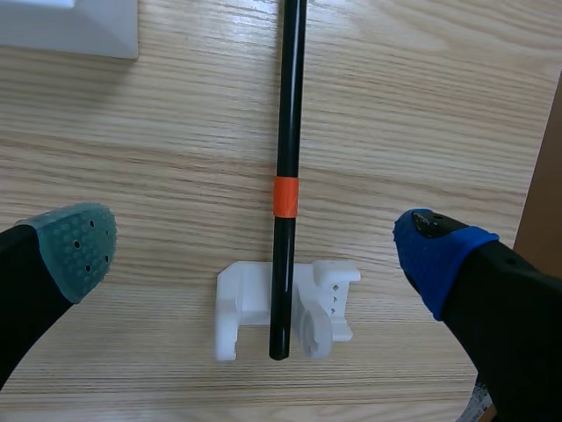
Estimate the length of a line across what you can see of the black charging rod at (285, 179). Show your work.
True span ≈ 1.1 cm
Endpoints: (275, 179), (297, 180)
Apparent span = √((297 − 275)² + (180 − 179)²) = 22 px
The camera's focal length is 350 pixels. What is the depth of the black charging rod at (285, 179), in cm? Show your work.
Depth = focal length × true span ÷ apparent span = 350 × 1.1 ÷ 22 = 17.5 cm
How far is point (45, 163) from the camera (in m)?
0.181
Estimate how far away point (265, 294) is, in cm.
19.9
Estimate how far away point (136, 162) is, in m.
0.189
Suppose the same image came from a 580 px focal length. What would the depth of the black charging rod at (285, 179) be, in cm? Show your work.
Depth = focal length × true span ÷ apparent span = 580 × 1.1 ÷ 22 = 29.0 cm
